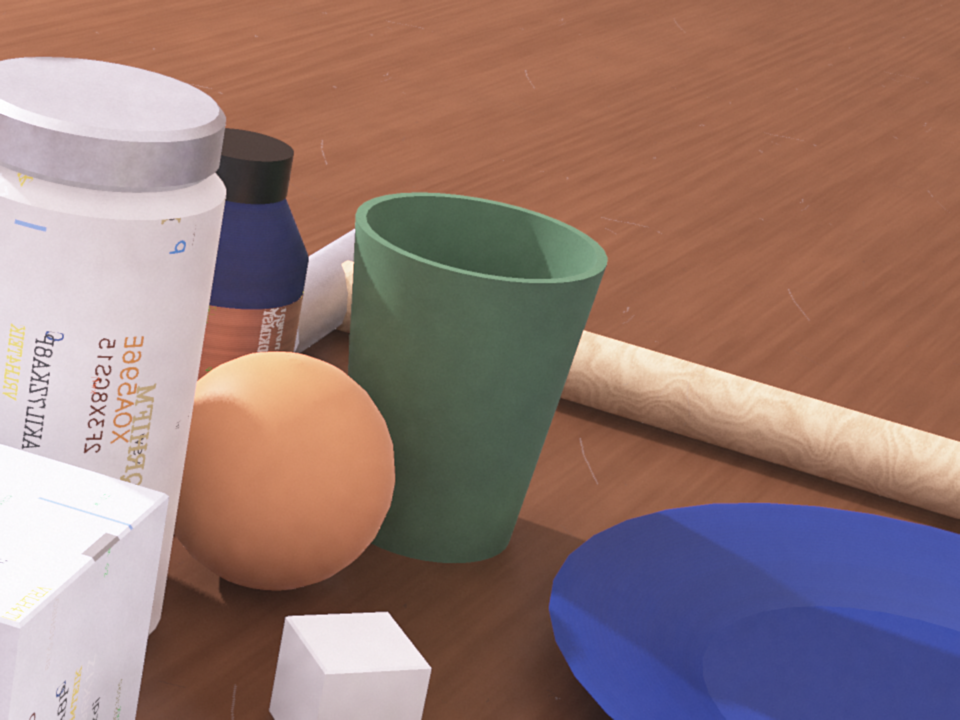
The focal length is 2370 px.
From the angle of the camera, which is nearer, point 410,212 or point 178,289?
point 178,289

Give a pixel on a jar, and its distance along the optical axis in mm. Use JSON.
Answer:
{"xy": [106, 267], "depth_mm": 547}

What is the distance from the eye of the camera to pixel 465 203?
712 millimetres

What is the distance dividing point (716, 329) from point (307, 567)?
0.338 meters

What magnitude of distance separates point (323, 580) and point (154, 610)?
7.3cm

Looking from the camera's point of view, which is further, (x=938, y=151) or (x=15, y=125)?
(x=938, y=151)

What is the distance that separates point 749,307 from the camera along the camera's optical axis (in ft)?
3.163

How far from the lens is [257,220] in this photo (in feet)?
2.224

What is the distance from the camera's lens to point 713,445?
815 millimetres

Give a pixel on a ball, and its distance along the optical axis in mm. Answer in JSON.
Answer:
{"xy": [282, 471], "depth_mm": 616}

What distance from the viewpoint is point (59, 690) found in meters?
0.501

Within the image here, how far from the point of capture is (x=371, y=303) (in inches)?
26.25

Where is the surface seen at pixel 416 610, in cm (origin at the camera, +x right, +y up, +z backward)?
(-1.8, -7.0, -65.8)

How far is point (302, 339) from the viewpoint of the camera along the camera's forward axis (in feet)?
2.621

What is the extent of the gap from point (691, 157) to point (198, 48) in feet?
0.828

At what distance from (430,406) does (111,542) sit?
0.172 m

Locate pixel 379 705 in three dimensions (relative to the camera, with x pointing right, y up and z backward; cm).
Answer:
(-2.4, -8.3, -56.9)

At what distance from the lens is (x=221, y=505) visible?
619mm

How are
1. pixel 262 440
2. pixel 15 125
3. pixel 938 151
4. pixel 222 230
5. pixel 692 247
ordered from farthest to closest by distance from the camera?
pixel 938 151
pixel 692 247
pixel 222 230
pixel 262 440
pixel 15 125
